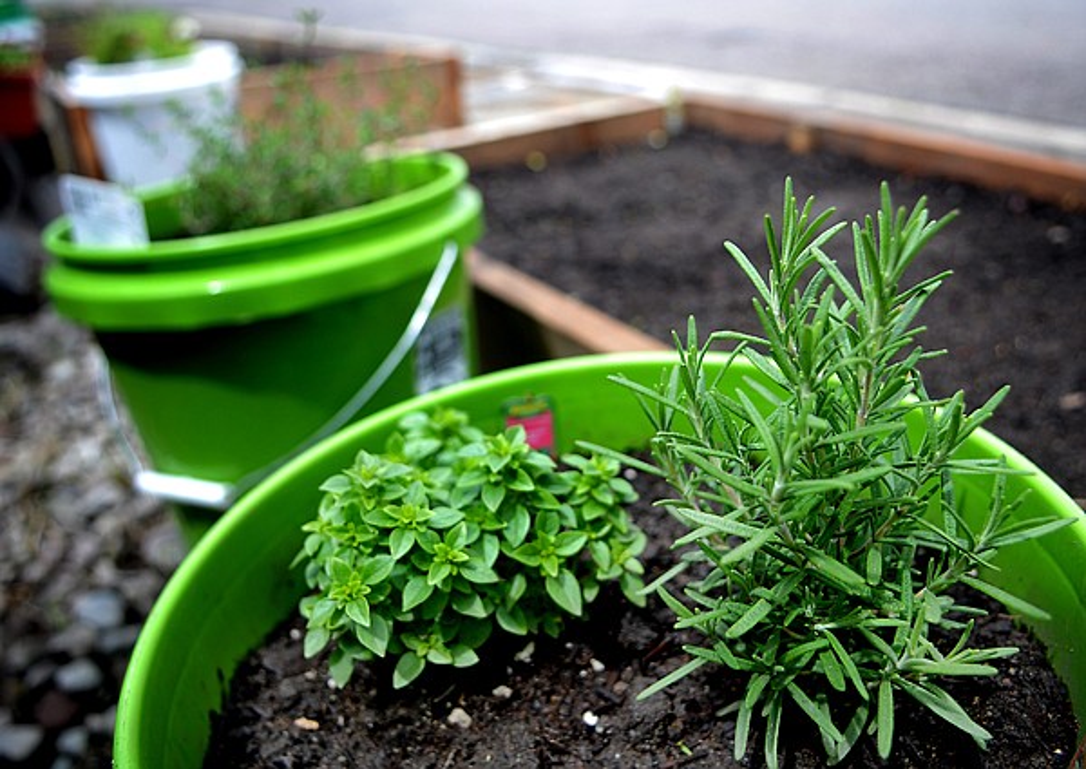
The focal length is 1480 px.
Depth estimate for the point at 1063,545, please. (Unit: cm) No need to be exact. Leave out the unit. 77
The white plastic plant tag near 102,212 — depth (cm)? No need to be exact. Leave out the unit. 112
Depth order question: does the point at 730,310 come after the green plastic bucket near 276,324 going away from the camera? Yes or no? Yes.
How far does the point at 102,223 lie from the point of view of this shot (cm)? No need to be exact. Leave out the unit. 112
what's the real distance the green plastic bucket near 276,324 to the white plastic plant tag near 102,212
(Unit: cm) No need to be exact. Leave out the unit. 17
Let me know the depth of the green bucket rim near 272,263. (Unit: cm) No need to be exact. Leave out the unit. 107
